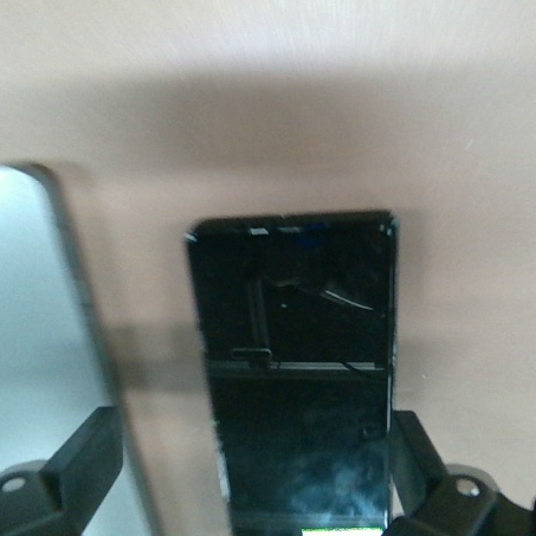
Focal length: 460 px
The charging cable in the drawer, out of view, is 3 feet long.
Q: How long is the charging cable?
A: 3 feet
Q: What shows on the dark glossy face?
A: It shows pale streaky reflections and a cloudy, smudge-like patch near the bottom.
Q: Does the robot need to move its hand up or down, as its camera sees things, to point at the phone @ column 295, row 359? Format: JSON
A: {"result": "up"}
Q: Identify whether the phone @ column 295, row 359 is left or right of the gripper in the image. Format: JSON
A: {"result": "right"}
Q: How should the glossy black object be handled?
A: Gently, by its edges
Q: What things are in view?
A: A black phone-like device and a silvery flat slab with a rounded corner lie on a tan surface, with dark gripper fingers at the edges.
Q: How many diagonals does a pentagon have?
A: Five
